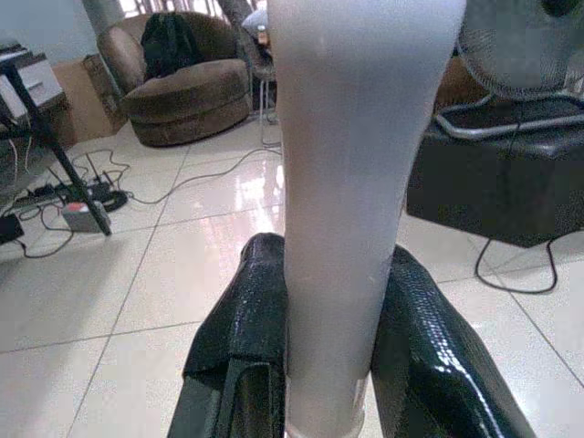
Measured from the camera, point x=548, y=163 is 34.2 in away.
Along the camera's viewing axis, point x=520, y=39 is 33.0 in out.
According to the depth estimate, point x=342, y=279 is 2.5 in from the camera.
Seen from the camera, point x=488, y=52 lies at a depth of 33.6 in.
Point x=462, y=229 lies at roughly 43.4 in from the camera.
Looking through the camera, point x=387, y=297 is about 2.9 in away.
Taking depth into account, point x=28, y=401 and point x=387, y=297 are 44.3 in apart.
